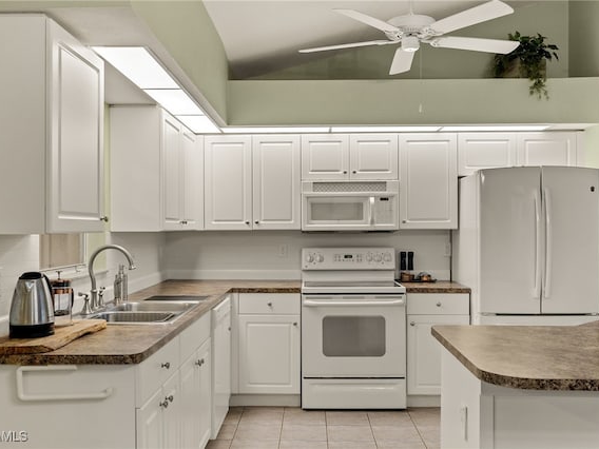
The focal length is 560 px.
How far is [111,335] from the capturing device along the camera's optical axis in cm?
230

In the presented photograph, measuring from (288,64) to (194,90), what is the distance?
1773 millimetres

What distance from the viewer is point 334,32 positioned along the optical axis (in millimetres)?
4160

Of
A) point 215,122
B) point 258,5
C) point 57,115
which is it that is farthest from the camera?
point 215,122

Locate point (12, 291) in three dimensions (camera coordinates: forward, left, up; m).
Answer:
(2.28, 1.17, -0.27)

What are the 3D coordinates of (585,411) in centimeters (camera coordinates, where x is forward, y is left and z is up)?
(182, -92, -60)

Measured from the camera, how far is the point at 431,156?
451 cm

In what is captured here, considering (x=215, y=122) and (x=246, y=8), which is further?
(x=215, y=122)

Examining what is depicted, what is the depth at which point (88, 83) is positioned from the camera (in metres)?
2.26

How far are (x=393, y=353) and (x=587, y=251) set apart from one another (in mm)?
1516

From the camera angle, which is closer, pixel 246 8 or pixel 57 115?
pixel 57 115

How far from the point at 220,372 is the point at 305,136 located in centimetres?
197

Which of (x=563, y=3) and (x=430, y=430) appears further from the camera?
(x=563, y=3)

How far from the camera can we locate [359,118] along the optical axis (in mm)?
4315

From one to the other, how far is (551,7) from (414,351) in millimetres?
3065

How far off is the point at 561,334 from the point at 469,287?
6.09 feet

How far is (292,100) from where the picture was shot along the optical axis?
14.2 feet

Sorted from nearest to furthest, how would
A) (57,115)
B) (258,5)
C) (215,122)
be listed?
1. (57,115)
2. (258,5)
3. (215,122)

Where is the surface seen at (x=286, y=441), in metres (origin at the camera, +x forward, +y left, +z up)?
(3.57, 0.08, -1.37)

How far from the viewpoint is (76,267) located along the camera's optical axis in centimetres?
306

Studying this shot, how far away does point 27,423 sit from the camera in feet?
6.39

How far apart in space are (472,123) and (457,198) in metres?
0.60

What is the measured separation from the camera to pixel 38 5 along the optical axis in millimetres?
1952
